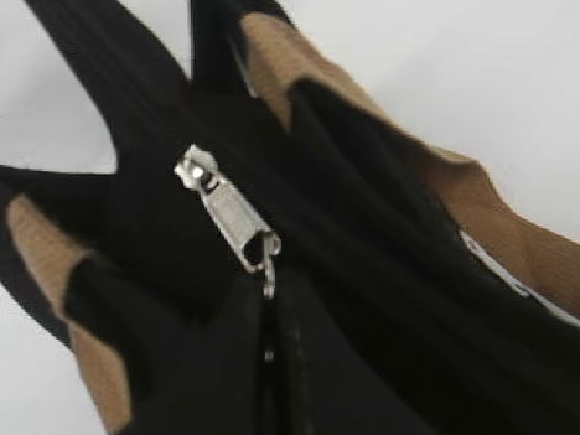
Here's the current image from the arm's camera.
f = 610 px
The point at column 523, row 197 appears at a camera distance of 31 centimeters.
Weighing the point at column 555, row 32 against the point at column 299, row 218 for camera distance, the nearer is the point at column 299, row 218.
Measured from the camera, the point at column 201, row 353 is 9 centimeters away.
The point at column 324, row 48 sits 37 centimeters from the camera.
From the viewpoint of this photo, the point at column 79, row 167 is 37 centimeters away.
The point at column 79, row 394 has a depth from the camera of 32 centimeters.
